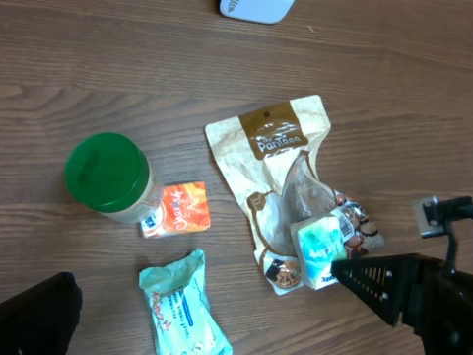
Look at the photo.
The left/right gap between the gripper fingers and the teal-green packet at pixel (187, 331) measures 50 mm to the left.
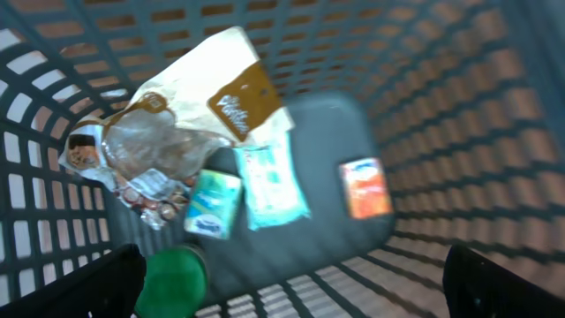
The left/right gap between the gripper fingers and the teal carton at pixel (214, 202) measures 81 mm to the left.
